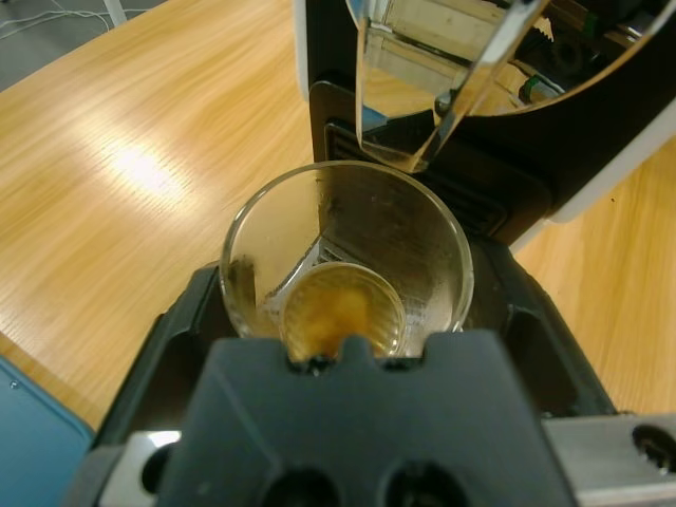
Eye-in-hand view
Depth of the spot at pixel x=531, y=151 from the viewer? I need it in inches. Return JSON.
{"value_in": 3.3}
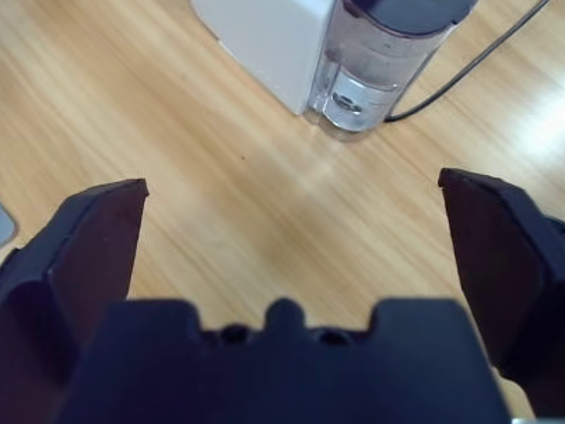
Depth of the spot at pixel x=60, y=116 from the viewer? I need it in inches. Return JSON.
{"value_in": 16.0}
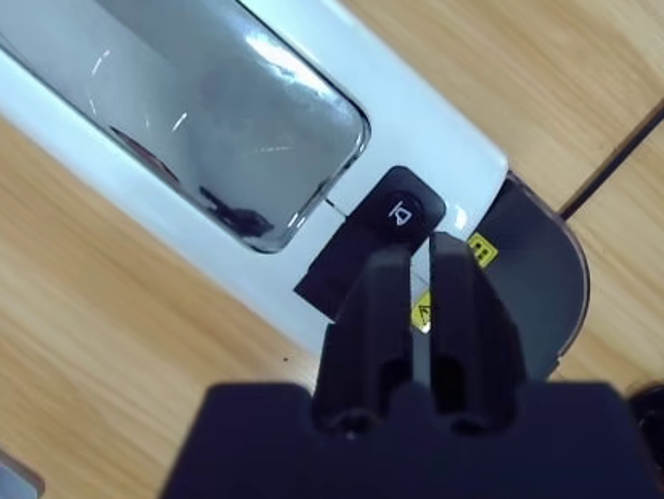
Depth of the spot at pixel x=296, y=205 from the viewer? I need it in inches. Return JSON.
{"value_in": 5.5}
